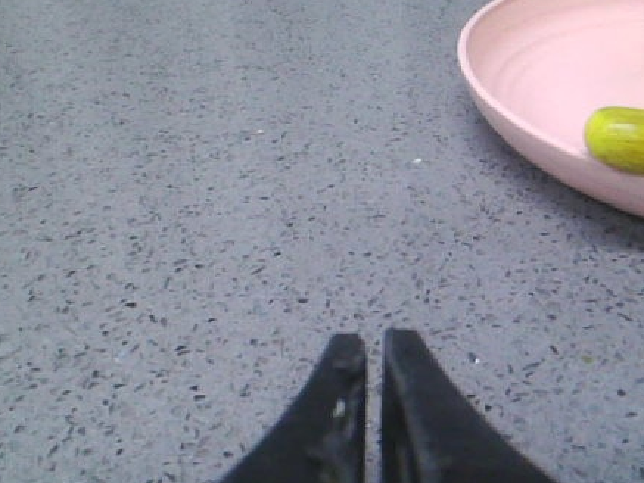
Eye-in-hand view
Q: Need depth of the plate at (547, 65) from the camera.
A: ~11.9 inches
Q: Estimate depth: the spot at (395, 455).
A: ~3.7 inches
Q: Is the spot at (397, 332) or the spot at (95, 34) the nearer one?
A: the spot at (397, 332)
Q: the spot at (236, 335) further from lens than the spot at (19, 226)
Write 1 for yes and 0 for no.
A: 0
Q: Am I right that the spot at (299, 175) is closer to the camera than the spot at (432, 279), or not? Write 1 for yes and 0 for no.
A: 0
